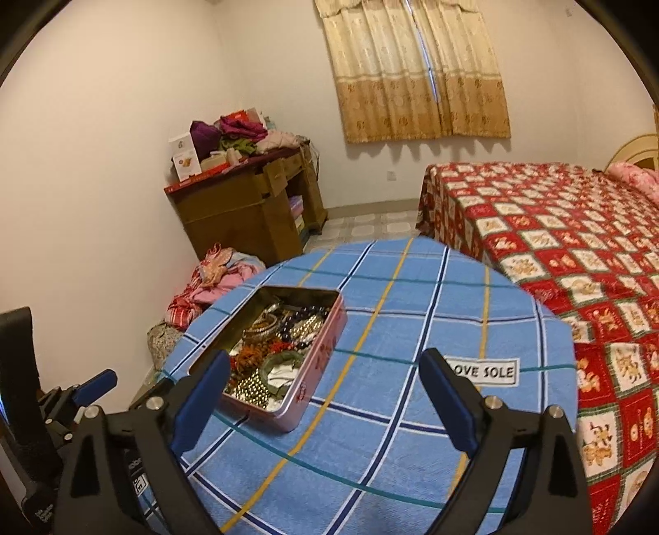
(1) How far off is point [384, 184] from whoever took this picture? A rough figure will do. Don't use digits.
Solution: Two hundred thirteen centimetres
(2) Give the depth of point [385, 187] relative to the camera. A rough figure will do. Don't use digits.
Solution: Two hundred fifteen centimetres
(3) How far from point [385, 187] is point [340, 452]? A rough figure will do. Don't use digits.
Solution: Two hundred twenty-six centimetres
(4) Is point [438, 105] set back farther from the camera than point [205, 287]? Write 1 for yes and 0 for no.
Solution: 1
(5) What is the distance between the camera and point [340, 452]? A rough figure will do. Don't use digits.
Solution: Twenty centimetres
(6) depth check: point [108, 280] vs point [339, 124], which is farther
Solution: Point [339, 124]
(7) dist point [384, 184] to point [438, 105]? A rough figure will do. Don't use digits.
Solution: Ninety centimetres
